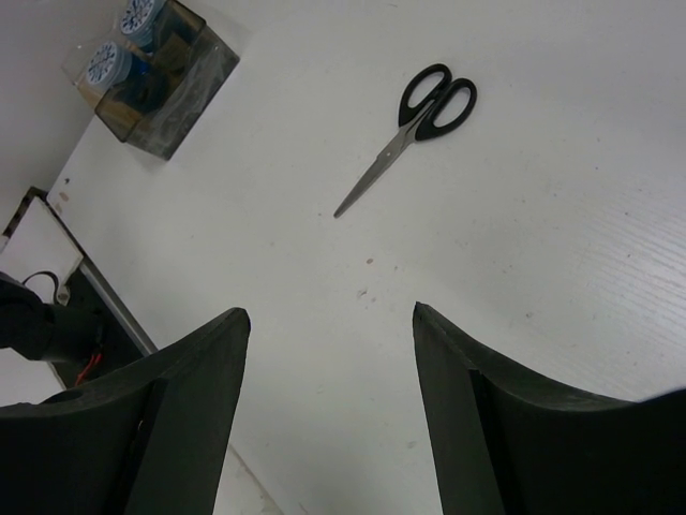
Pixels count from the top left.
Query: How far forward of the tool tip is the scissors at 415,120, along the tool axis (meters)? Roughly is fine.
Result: 0.24 meters
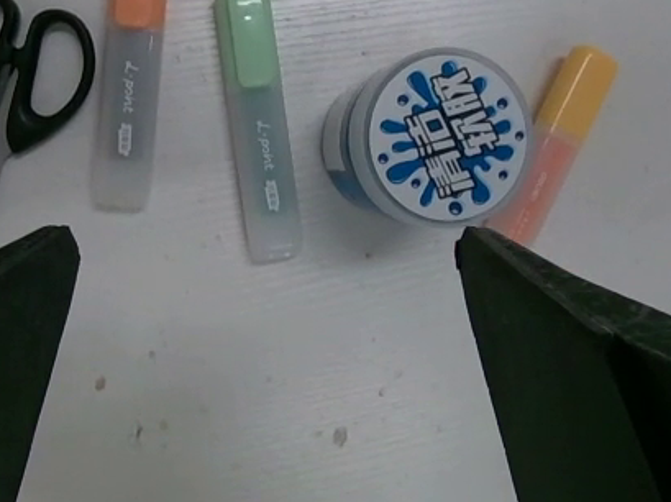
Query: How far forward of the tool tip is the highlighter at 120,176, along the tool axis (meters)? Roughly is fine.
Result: 0.09 meters
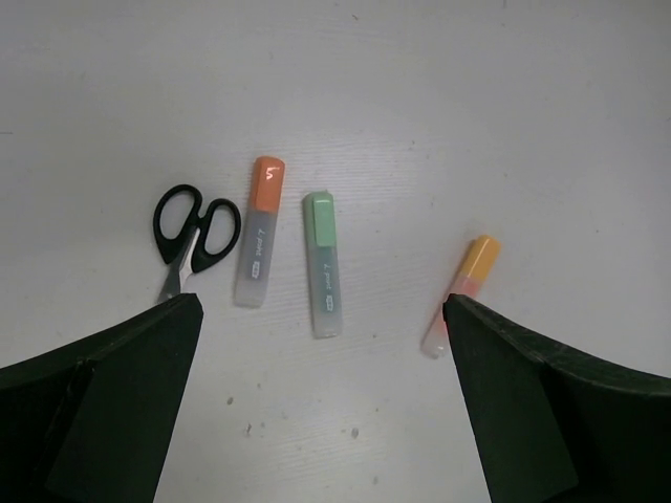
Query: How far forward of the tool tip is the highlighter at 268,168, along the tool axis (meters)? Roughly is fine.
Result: 0.18 meters
